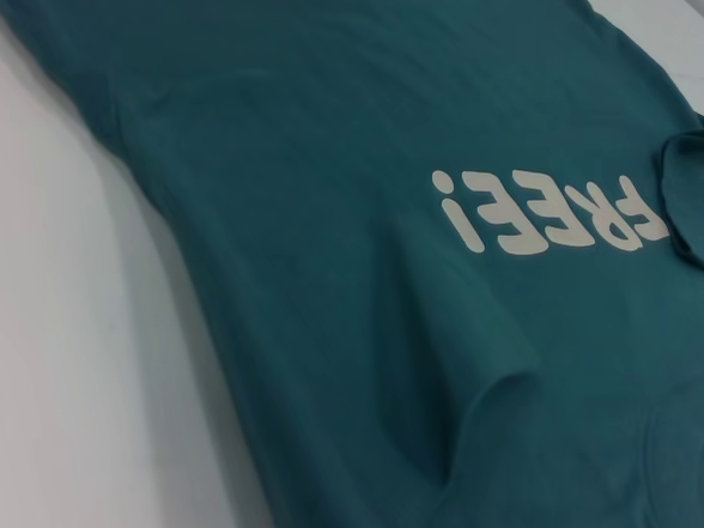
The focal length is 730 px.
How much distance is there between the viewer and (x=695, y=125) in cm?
57.2

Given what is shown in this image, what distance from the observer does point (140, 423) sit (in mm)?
207

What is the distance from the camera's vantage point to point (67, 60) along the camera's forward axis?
0.990 feet

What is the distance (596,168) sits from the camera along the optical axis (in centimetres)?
45.7

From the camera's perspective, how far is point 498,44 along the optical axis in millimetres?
525

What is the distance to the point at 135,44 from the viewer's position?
33.1 centimetres

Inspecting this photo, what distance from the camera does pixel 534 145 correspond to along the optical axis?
44.1 centimetres

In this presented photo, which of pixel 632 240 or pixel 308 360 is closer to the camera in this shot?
pixel 308 360

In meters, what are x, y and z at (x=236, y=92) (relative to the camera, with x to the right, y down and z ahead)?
(-0.054, -0.080, 0.341)

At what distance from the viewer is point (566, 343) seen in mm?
323

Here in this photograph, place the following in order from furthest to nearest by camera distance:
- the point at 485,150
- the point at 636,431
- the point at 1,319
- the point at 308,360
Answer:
the point at 485,150 > the point at 636,431 > the point at 308,360 > the point at 1,319

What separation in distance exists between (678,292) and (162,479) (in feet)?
1.00

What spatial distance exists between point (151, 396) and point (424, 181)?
0.624 ft

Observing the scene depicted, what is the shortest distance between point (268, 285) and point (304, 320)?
0.02 meters

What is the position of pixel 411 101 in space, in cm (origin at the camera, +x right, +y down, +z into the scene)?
(3.3, -9.1, 41.1)

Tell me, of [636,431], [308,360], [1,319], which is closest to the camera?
[1,319]

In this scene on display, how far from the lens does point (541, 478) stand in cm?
26.1

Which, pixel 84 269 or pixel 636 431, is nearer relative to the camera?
pixel 84 269

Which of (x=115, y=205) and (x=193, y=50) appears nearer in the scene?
(x=115, y=205)

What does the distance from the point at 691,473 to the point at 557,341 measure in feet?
0.24

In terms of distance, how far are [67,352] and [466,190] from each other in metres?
0.22

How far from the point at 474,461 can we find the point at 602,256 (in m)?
0.18

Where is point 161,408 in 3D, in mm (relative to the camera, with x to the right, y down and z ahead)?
(-56, 43, 214)
